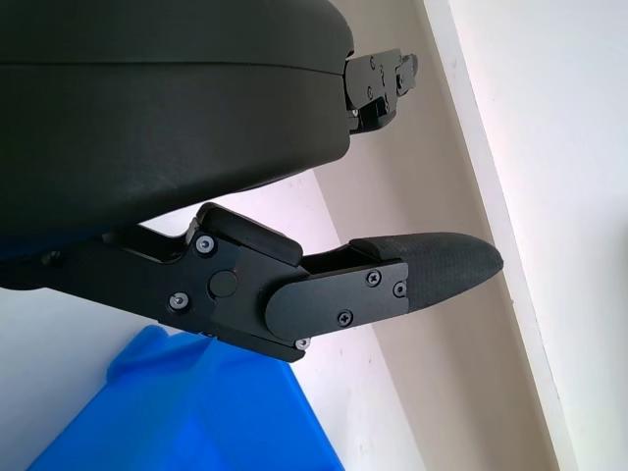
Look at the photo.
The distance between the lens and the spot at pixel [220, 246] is 7.7 centimetres.
